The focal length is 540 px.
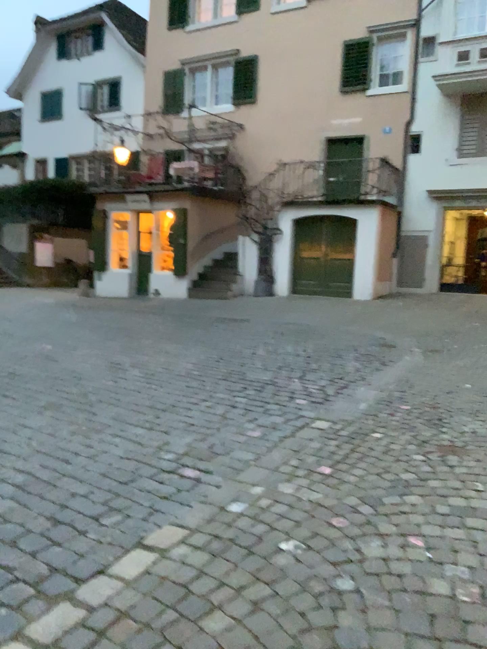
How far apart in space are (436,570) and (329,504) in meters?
0.64

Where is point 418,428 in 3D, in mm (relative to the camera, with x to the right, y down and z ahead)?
(1224, 773, 3746)

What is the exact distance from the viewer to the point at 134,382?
489 cm

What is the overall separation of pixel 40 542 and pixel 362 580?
4.41 ft

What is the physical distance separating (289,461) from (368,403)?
144 cm

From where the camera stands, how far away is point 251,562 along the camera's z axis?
214 centimetres

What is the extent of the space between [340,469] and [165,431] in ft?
4.20

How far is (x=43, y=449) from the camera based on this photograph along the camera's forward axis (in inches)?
131

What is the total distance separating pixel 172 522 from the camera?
2.46 m

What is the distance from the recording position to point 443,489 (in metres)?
2.76

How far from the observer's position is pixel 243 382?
4996 millimetres

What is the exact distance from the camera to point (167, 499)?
2695 mm

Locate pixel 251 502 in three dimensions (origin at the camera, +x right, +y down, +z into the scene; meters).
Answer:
(0.04, 0.91, 2.66)

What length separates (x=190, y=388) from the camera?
15.7 feet

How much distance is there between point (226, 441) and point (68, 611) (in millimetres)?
1730

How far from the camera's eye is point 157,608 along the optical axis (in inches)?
74.4

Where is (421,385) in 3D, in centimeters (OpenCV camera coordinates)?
(164, 62, 494)
